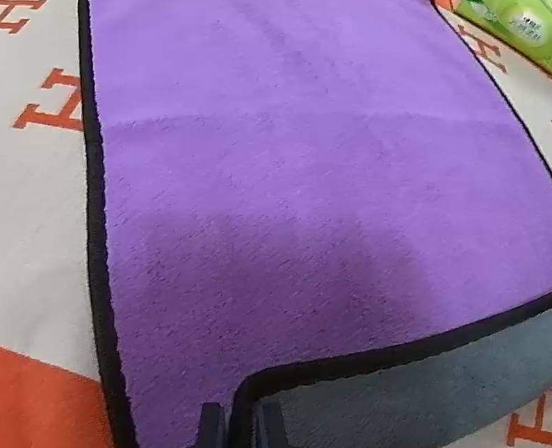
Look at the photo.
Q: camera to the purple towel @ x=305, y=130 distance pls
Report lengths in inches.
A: 8.0
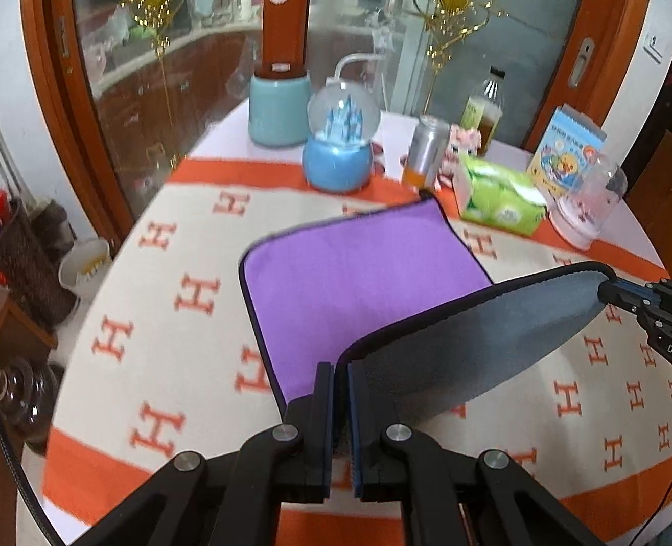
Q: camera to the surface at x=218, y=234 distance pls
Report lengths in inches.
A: 14.6
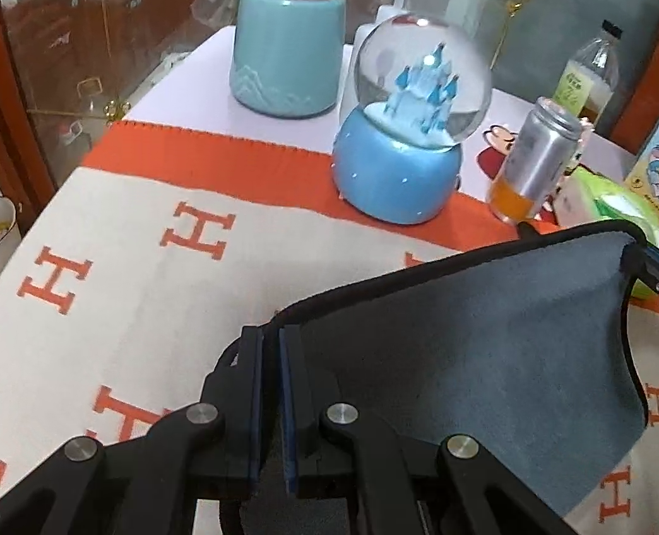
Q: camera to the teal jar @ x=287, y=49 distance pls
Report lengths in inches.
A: 11.8
